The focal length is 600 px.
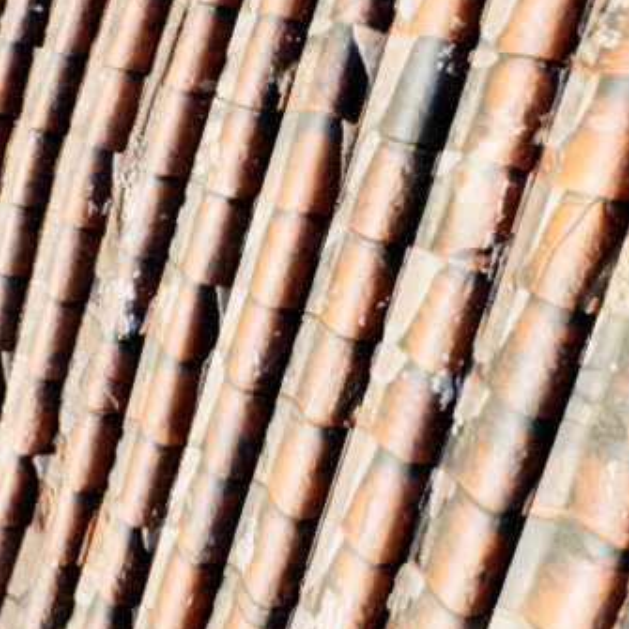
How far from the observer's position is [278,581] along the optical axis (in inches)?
58.6

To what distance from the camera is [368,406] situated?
1421 mm

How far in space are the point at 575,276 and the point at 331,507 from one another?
73cm

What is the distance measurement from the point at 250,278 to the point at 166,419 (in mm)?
418

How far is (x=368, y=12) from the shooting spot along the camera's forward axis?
1250mm

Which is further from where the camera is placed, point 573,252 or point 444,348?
point 444,348

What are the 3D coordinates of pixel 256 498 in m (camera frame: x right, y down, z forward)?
(-0.15, 0.42, 1.53)

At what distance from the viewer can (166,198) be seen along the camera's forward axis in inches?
58.3

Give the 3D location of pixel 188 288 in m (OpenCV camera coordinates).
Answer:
(-0.31, -0.07, 1.47)

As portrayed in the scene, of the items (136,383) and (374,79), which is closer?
(374,79)

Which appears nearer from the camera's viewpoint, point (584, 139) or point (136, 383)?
point (584, 139)

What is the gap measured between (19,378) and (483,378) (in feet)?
4.11

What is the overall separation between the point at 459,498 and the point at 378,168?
710 mm

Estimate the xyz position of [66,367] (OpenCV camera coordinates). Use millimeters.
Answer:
(-689, 139, 1640)

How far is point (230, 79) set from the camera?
142cm

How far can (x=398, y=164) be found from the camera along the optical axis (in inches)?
50.0

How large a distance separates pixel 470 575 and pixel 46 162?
142 cm

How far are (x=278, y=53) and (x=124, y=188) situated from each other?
552 millimetres

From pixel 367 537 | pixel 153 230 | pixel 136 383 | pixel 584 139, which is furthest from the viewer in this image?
pixel 136 383

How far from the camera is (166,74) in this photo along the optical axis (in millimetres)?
1465

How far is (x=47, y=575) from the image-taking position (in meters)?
1.71

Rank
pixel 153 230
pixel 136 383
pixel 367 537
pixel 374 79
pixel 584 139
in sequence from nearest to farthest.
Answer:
pixel 584 139, pixel 374 79, pixel 367 537, pixel 153 230, pixel 136 383

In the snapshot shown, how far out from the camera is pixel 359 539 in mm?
1416
